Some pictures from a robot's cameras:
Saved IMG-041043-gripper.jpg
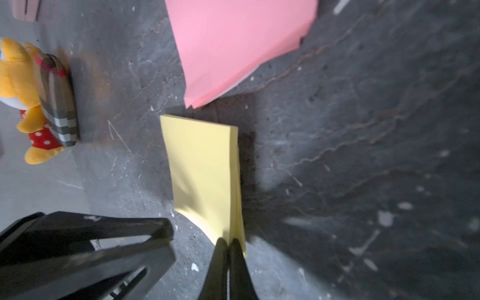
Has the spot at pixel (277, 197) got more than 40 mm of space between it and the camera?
yes
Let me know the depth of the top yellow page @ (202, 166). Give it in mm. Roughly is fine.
104 mm
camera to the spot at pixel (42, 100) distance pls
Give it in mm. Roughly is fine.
290 mm
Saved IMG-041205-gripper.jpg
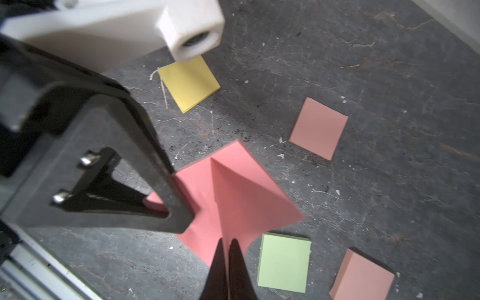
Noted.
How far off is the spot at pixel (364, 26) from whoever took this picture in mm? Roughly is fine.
300 mm
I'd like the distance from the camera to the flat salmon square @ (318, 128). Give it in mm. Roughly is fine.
287 mm
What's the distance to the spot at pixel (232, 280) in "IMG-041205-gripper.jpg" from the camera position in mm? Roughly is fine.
65 mm
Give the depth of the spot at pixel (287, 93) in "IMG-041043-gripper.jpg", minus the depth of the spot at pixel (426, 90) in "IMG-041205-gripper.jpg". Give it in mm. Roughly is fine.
-226 mm
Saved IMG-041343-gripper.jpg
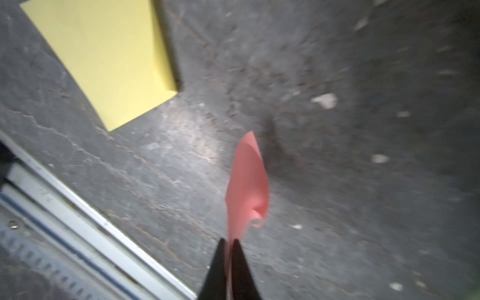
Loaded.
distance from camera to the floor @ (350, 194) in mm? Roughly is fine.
121 mm
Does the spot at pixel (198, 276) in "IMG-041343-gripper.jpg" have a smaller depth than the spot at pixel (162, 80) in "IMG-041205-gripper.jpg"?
yes
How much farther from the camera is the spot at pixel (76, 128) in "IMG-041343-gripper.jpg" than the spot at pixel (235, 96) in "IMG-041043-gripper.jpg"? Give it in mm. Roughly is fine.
42 mm
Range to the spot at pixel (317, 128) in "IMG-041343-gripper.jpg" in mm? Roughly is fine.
109 mm
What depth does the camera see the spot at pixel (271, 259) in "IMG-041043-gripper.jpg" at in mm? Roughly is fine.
99 mm
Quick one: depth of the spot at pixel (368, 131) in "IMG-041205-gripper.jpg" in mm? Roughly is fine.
294 mm
